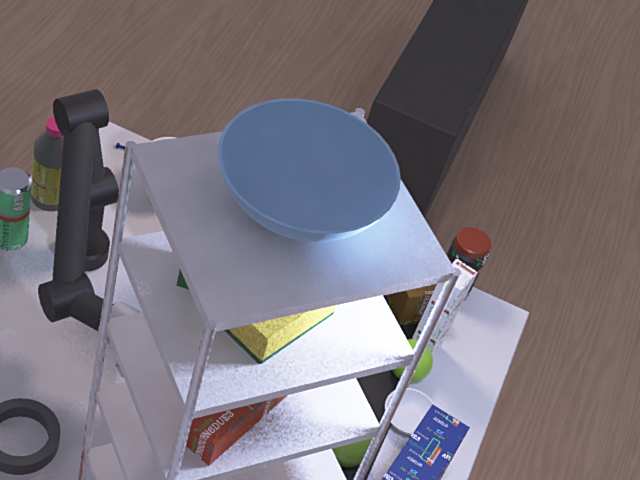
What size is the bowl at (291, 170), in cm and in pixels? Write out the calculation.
Actual size ~ 15.8 cm
Edge pixels: (221, 170), (398, 170)
Size in pixels = 398 - 221 = 177 px
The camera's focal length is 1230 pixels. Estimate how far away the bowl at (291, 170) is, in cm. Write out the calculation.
Depth = focal length * actual size / size in pixels = 1230 * 15.8 / 177 = 109.8 cm
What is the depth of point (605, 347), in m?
2.804
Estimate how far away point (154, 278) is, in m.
1.190
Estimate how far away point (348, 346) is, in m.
1.188
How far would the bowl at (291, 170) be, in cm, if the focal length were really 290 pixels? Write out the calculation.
Depth = focal length * actual size / size in pixels = 290 * 15.8 / 177 = 25.9 cm
